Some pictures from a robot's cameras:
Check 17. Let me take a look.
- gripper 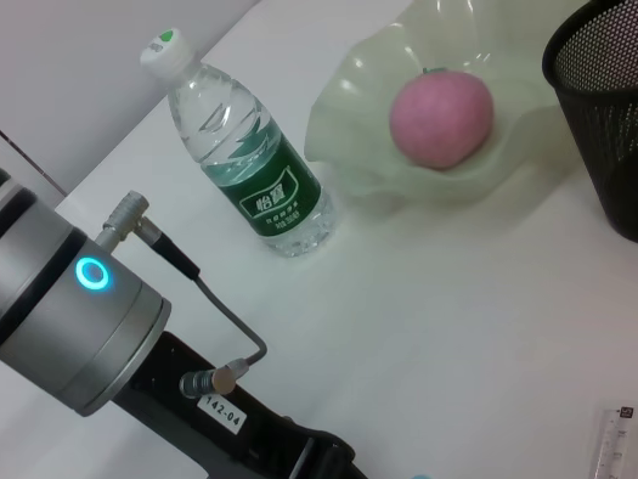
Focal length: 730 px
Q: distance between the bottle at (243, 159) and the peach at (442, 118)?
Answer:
129 mm
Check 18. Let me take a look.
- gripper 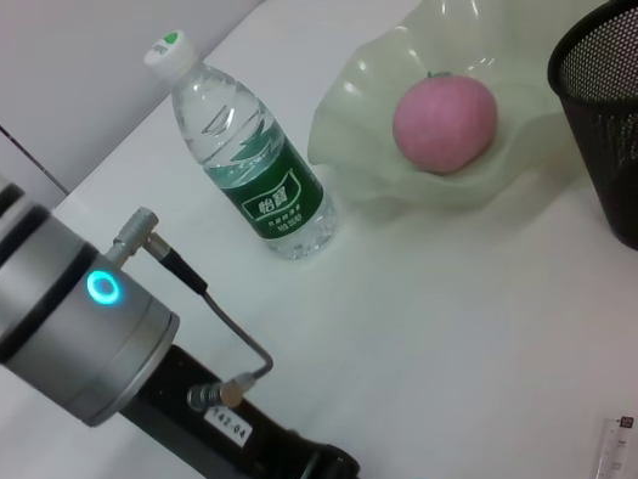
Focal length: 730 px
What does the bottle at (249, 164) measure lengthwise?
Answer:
180 mm
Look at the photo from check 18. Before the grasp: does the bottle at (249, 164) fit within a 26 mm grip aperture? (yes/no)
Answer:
no
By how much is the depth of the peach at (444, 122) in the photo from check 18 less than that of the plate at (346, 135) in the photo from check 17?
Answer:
71 mm
